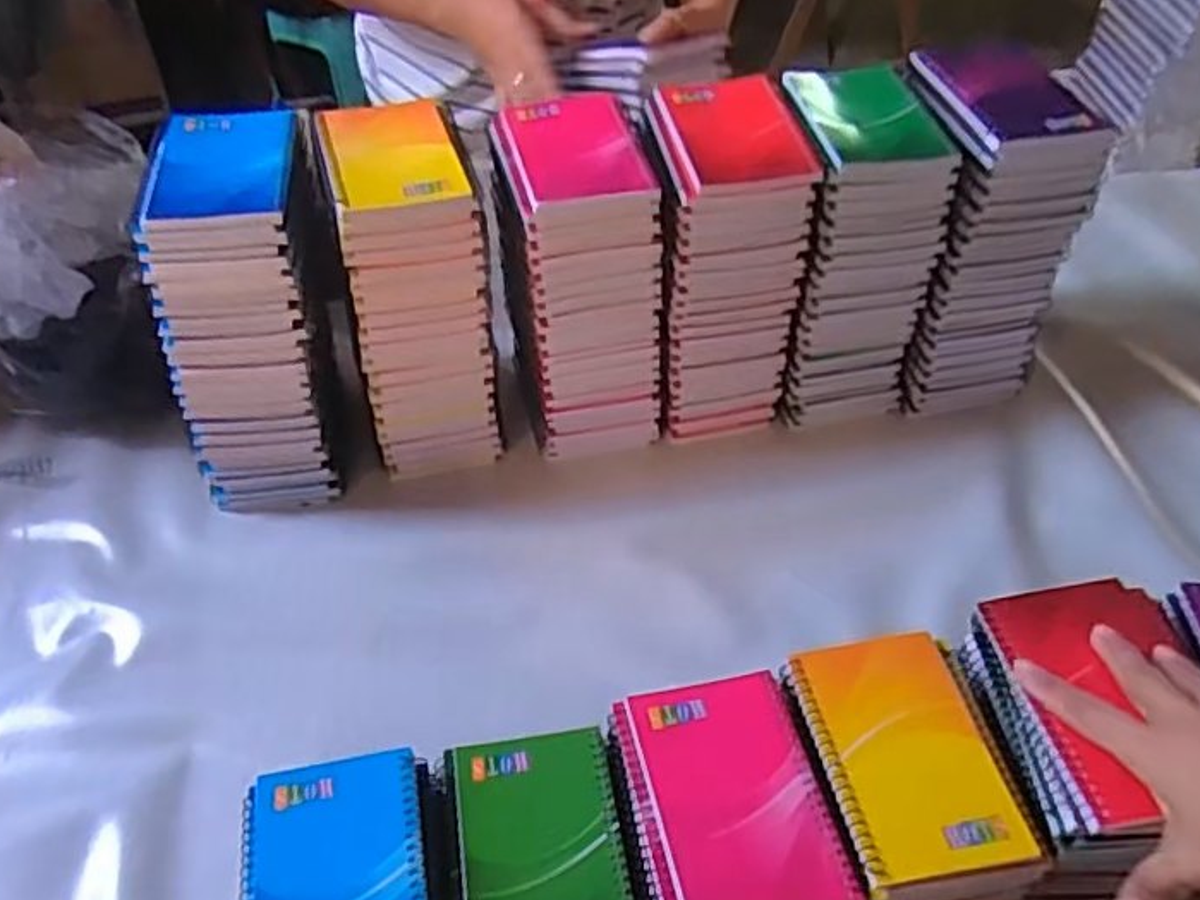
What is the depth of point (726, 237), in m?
0.664
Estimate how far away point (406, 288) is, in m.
0.640
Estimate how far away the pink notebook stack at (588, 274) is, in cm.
70.4
